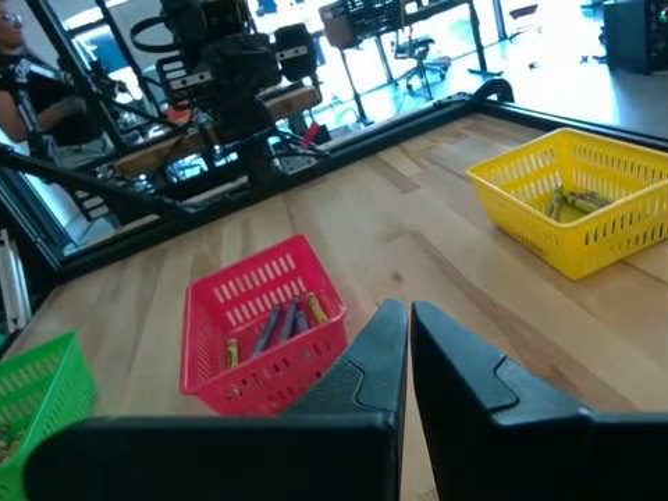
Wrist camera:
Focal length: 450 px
Now find how far the basket floors at (284,320) is from point (592,224).

around 10.0 inches

Now find how far point (469,22) is from point (635,397).

around 186.0 inches

Now find how far point (632,276) is from point (426,25).

around 174.5 inches

Now find how far point (294,323) is from point (512,401).

around 13.2 inches

Tell me the distance from the camera to point (635,397).

around 8.9 inches

depth from camera for the basket floors at (284,320)

around 15.8 inches

Range to point (592,224)?

around 11.0 inches

Depth to point (632,276), please.

around 11.7 inches

